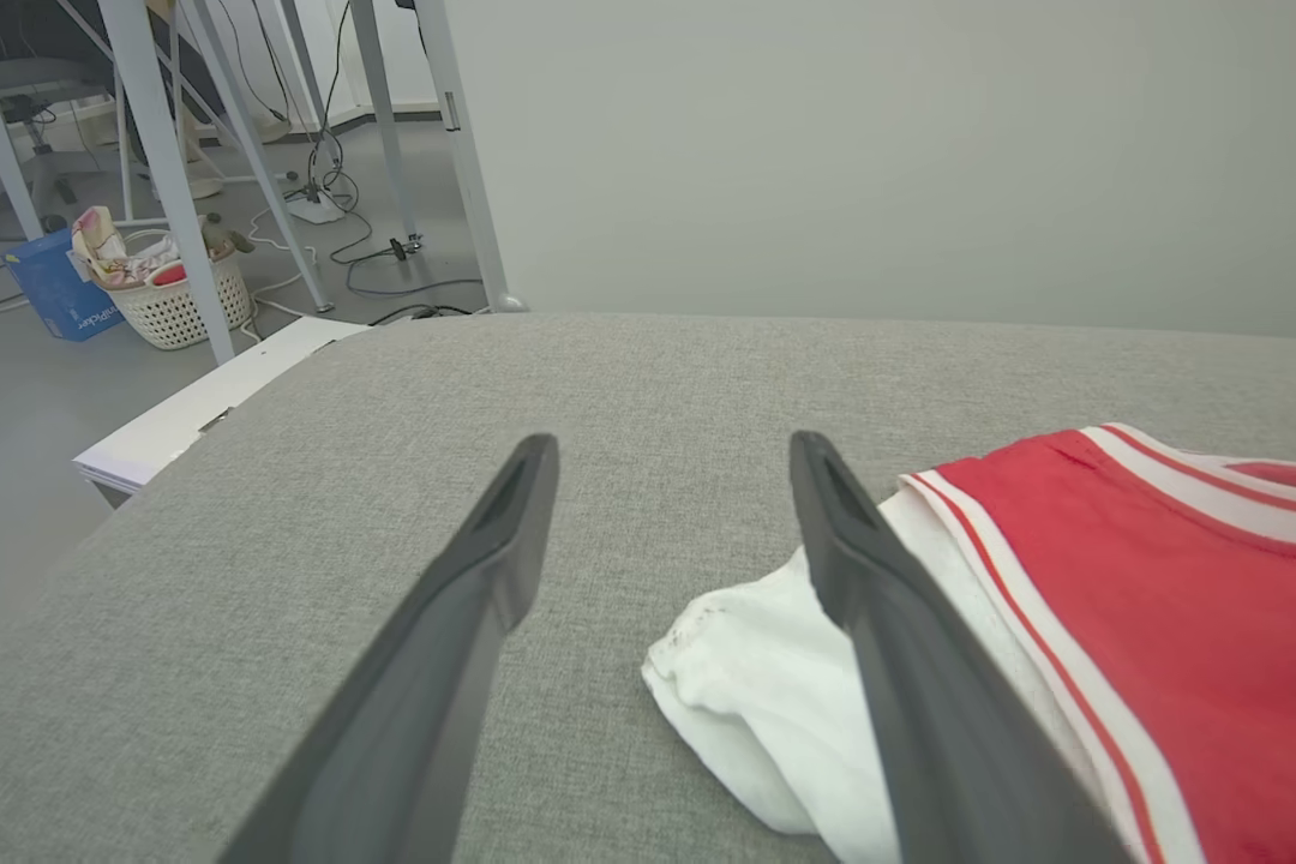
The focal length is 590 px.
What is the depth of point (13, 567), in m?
0.729
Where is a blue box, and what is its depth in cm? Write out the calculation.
Position in the image: (63, 288)
Edges: (34, 241), (91, 336)
Size in the image = sqrt((91 - 34)^2 + (336 - 241)^2) = 111 px
Actual size ≈ 20.5 cm
Depth = focal length * actual size / size in the image = 590 * 20.5 / 111 = 109.0 cm
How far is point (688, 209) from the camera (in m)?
0.567
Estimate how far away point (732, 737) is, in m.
0.159
